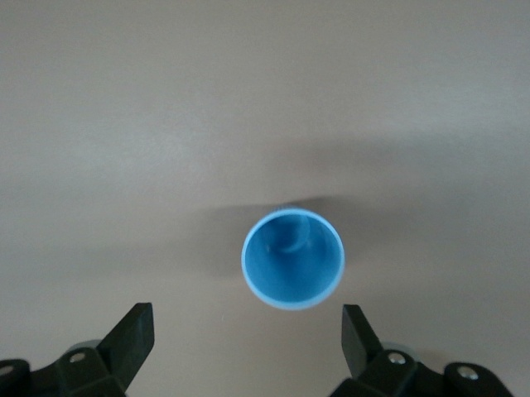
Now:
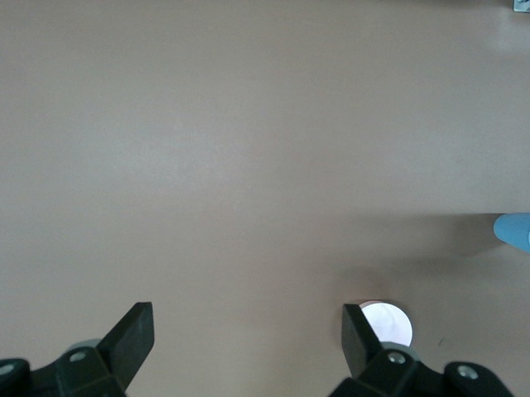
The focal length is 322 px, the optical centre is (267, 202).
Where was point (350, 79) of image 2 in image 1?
[391, 27]
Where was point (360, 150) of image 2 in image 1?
[415, 158]
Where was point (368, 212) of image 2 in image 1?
[433, 264]
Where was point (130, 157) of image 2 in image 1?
[3, 209]
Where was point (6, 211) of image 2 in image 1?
out of view
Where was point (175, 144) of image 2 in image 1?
[81, 178]
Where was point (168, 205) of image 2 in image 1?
[86, 285]
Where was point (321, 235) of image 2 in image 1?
hidden
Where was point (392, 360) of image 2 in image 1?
on the gripper
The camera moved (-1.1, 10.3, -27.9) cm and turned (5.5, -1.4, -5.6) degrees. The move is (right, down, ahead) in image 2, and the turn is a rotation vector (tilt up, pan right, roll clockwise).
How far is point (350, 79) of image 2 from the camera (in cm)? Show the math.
In image 1: (391, 27)
Lens distortion: small
Without the rotation = (391, 27) rotated by (-5.5, 1.4, 5.6) degrees = (409, 76)
Shift in x = 409 - 350 = 59 px
Pixels from centre = 409 - 267 = 142 px
Depth = (focal length × move right - pixels from centre × move ahead) / shift = (322 × (-1.1) - 142 × (-27.9)) / 59 = (-354.2 - (-3961.8)) / 59 = 3607.6 / 59 = 61.1 cm
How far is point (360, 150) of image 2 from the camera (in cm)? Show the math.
In image 1: (415, 158)
Lens distortion: small
Without the rotation = (415, 158) rotated by (-5.5, 1.4, 5.6) degrees = (426, 204)
Shift in x = 426 - 360 = 66 px
Pixels from centre = 426 - 267 = 159 px
Depth = (focal length × move right - pixels from centre × move ahead) / shift = (322 × (-1.1) - 159 × (-27.9)) / 66 = (-354.2 - (-4436.1)) / 66 = 4081.9 / 66 = 61.8 cm
